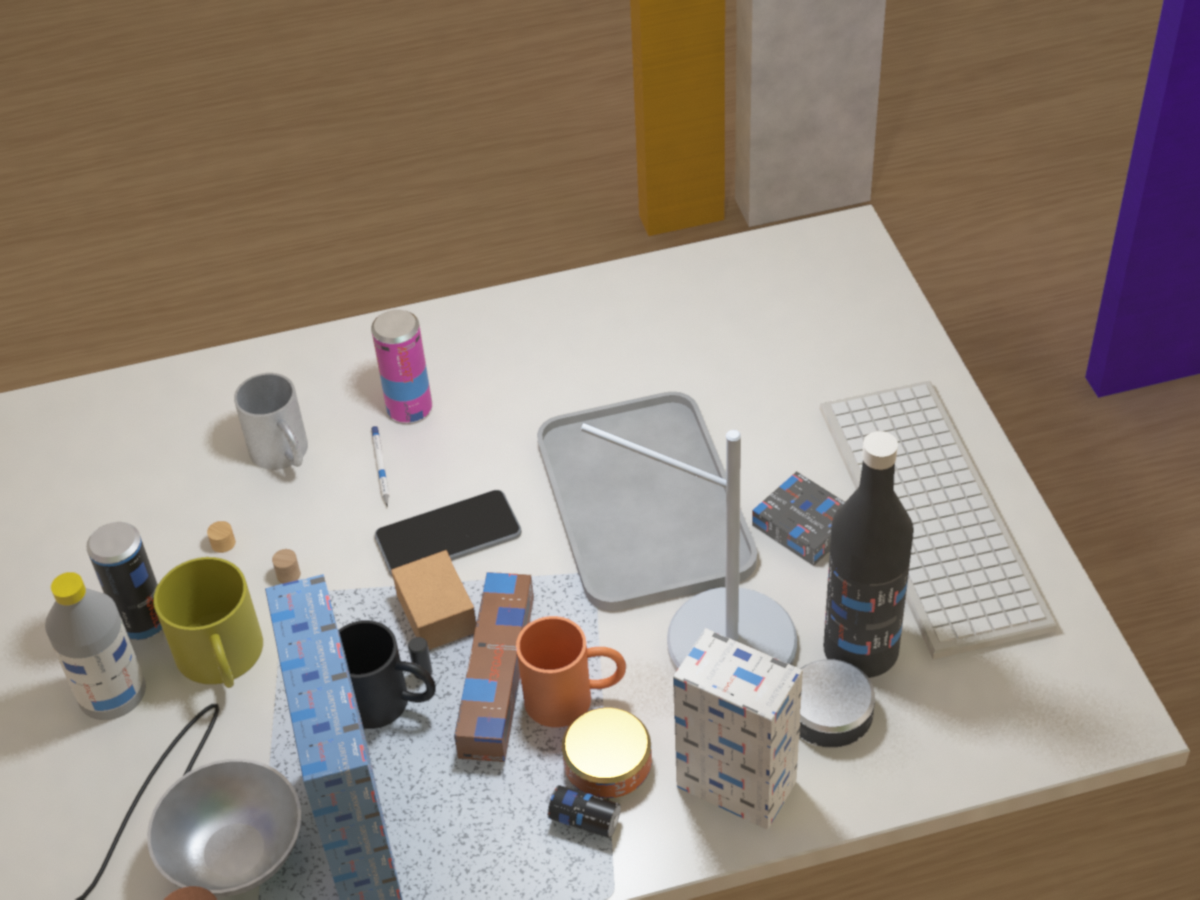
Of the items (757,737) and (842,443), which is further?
(842,443)

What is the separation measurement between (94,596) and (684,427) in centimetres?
67.1

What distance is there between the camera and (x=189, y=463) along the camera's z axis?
6.748 feet

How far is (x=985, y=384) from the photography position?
2.977 metres

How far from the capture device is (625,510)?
6.477ft

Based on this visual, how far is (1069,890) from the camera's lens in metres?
2.362

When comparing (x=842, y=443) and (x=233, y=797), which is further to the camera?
(x=842, y=443)

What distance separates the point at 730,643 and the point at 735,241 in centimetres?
76.8

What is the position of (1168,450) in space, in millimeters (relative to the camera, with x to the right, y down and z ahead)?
(885, 1, 2862)

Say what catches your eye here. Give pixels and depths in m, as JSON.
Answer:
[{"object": "mug", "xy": [384, 684], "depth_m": 1.760}, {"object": "battery", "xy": [584, 811], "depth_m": 1.693}]

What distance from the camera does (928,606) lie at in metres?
1.852

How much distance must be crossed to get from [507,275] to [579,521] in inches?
51.51

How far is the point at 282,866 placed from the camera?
1.704 metres

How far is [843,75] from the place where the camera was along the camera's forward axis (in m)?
3.073

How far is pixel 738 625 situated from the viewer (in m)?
1.826

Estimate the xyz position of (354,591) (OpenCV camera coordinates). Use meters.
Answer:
(-0.257, 0.148, 1.921)

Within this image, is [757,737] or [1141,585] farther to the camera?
[1141,585]

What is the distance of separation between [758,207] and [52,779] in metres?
1.822
